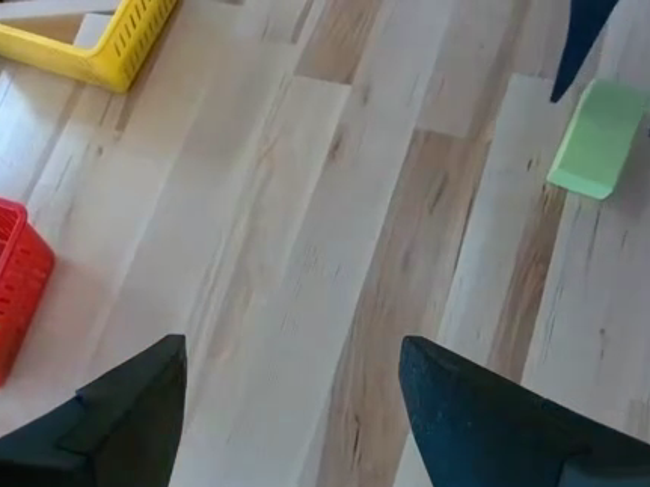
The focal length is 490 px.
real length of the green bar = 2.5 inches
